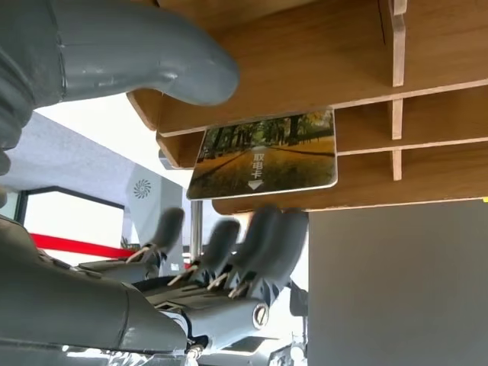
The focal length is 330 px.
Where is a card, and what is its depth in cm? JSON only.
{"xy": [271, 155], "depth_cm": 12.2}
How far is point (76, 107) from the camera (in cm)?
35.5
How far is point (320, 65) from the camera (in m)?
0.13
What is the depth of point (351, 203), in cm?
15.8
